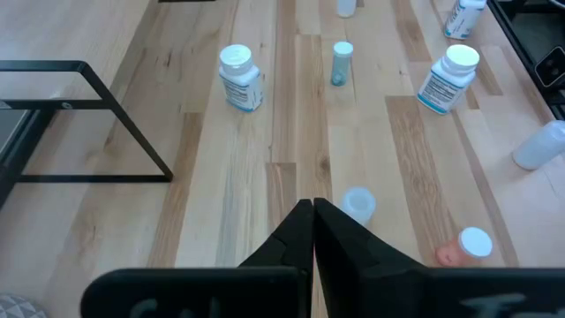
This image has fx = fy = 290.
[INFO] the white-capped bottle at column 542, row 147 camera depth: 33cm
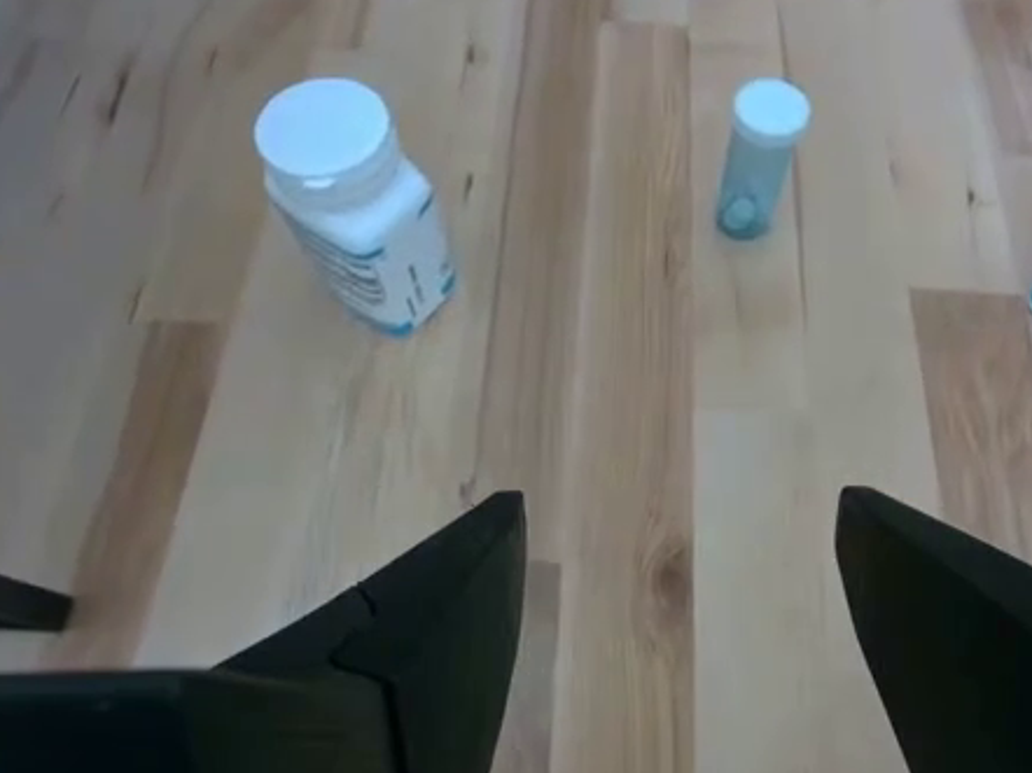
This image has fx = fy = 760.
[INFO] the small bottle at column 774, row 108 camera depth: 26cm
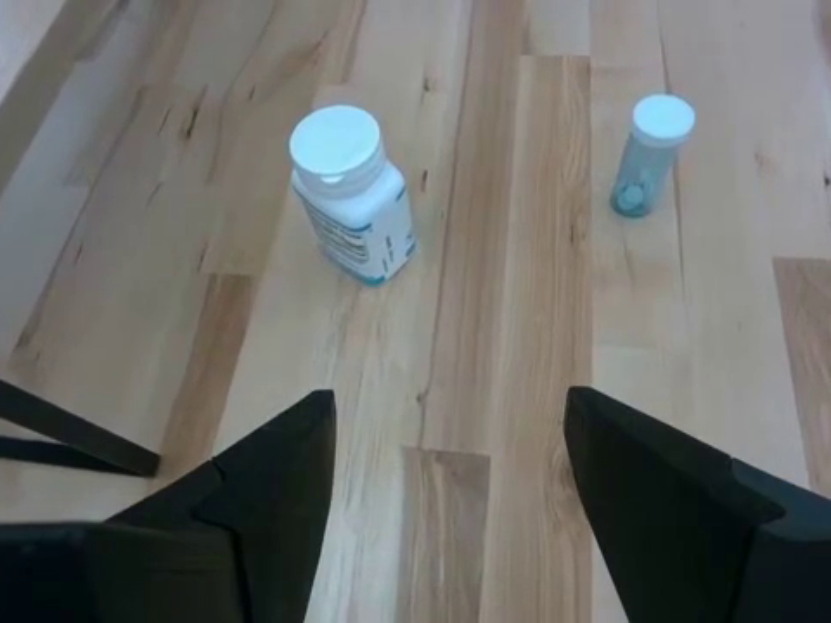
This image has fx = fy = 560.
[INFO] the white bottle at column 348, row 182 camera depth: 23cm
